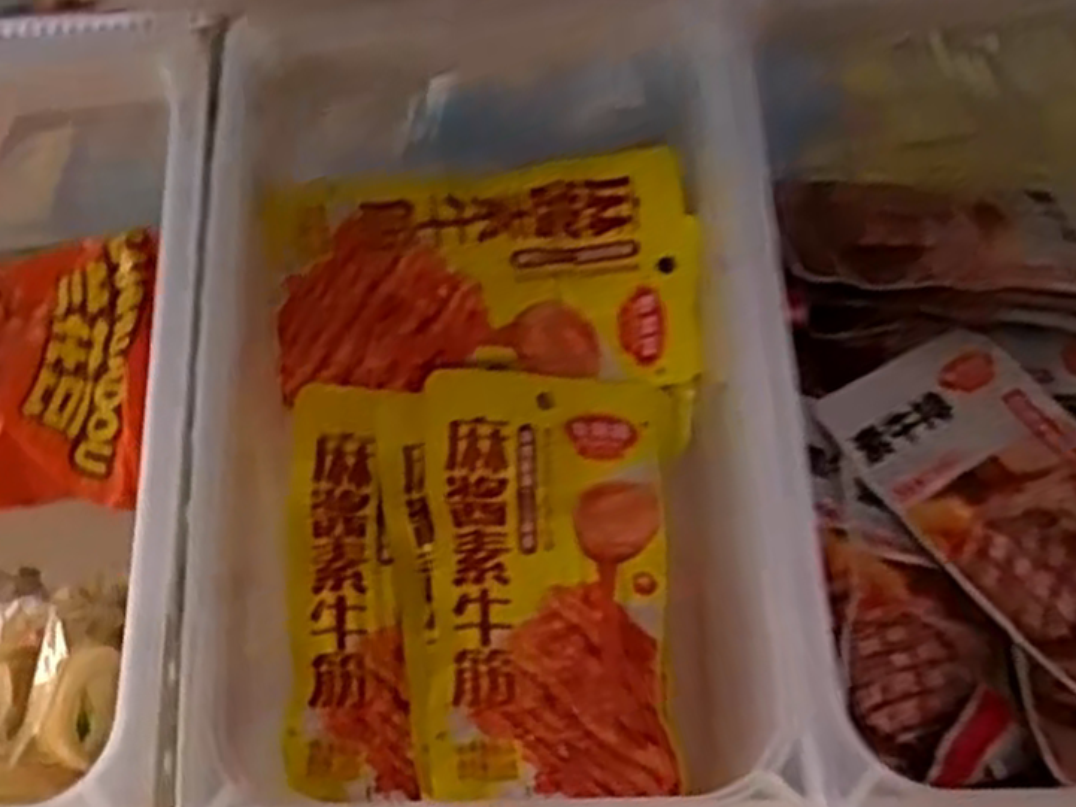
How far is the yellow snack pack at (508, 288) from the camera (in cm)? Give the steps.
Edge pixels: (276, 311), (699, 265)
True size ≈ 17.4 cm
Size in the image = √((699 - 276)² + (311 - 265)²) = 425 px
Focal length ≈ 1160 px
Depth = focal length · true size / size in the image = 1160 · 17.4 / 425 = 47.5 cm
